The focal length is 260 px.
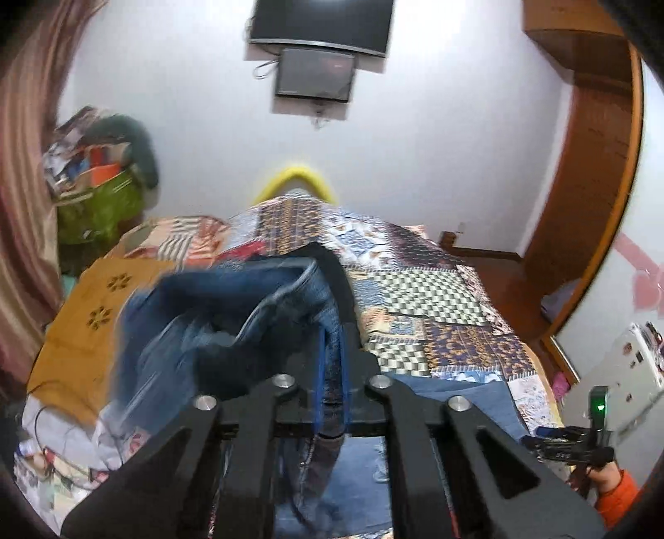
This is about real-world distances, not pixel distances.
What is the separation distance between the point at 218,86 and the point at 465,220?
188.7 cm

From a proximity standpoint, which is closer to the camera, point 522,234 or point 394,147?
point 394,147

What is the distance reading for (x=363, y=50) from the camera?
95.6 cm

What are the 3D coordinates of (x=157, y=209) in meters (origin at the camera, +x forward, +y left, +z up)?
(1.331, 1.139, 0.386)

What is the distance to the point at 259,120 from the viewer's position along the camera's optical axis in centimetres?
117.4

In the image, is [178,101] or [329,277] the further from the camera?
[178,101]

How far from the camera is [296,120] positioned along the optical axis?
3.965 ft

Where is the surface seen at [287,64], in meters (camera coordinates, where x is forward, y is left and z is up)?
(0.964, 0.232, 1.028)

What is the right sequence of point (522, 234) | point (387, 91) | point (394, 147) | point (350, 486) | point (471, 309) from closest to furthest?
point (350, 486) → point (471, 309) → point (387, 91) → point (394, 147) → point (522, 234)

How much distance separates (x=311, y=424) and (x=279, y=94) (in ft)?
4.554

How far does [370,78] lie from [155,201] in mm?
1487

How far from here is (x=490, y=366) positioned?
1.356ft

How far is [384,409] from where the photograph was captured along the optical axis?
0.070 meters

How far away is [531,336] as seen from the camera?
3.986 feet

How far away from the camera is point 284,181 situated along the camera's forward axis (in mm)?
1383

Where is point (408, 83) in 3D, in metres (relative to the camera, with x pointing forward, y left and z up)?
(1.135, -0.428, 1.067)

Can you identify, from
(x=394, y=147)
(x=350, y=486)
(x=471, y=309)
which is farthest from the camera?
(x=394, y=147)

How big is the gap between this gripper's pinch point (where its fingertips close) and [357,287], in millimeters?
407

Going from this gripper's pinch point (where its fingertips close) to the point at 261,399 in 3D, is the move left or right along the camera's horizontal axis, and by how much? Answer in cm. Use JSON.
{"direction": "left", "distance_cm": 2.2}

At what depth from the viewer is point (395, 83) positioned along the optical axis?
1135 millimetres

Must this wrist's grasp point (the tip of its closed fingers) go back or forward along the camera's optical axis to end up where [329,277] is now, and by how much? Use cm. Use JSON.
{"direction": "forward", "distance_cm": 35.5}

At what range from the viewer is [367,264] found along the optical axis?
65.2cm

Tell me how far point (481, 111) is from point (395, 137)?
68.6 centimetres

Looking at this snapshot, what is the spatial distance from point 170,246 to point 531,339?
192.5 centimetres

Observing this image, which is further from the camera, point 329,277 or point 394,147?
point 394,147

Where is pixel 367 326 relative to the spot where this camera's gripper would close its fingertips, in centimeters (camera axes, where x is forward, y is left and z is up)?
(31.6, -6.1, -6.9)

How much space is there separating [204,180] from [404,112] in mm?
1231
